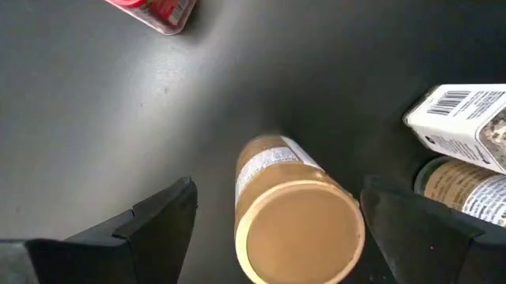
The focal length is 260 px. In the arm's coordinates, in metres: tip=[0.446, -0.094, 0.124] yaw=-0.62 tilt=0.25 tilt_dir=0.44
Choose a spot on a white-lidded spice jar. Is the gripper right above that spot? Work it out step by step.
White-lidded spice jar: pixel (457, 184)
Spot straight below the gripper: (279, 191)
Offset right in the picture ≈ 0.157 m
Offset up in the picture ≈ -0.023 m, after correcting for the viewing angle (in raw pixels, the point is above the landing spot)
Picture right, in the arm's axes = (cos(yaw), sin(yaw)) = (cos(-0.62), sin(-0.62)) = (0.814, -0.581)
Picture up, in the arm's axes = (-sin(yaw), cos(yaw)) = (0.581, 0.814)
Move = offset right * picture right + offset up * picture up = 0.157 * (0.814, -0.581) + (-0.023) * (0.581, 0.814) = (0.114, -0.110) m
New position = tip + move = (0.446, -0.094) + (0.114, -0.110) = (0.560, -0.204) m
Length of the move = sqrt(0.114^2 + (-0.110)^2) = 0.158 m
Lined up (within 0.02 m)? 0.158 >= 0.02, so no
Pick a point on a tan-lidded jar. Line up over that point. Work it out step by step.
Tan-lidded jar: pixel (301, 229)
Spot straight below the gripper: (279, 191)
Offset right in the picture ≈ 0.005 m
Offset up in the picture ≈ -0.011 m
Picture right, in the arm's axes = (cos(yaw), sin(yaw)) = (cos(-0.62), sin(-0.62)) = (0.814, -0.581)
Picture up, in the arm's axes = (-sin(yaw), cos(yaw)) = (0.581, 0.814)
Move = offset right * picture right + offset up * picture up = 0.005 * (0.814, -0.581) + (-0.011) * (0.581, 0.814) = (-0.002, -0.012) m
New position = tip + move = (0.446, -0.094) + (-0.002, -0.012) = (0.444, -0.106) m
Length of the move = sqrt((-0.002)^2 + (-0.012)^2) = 0.012 m
Lined up to begin with (within 0.02 m)? 0.012 < 0.02, so yes
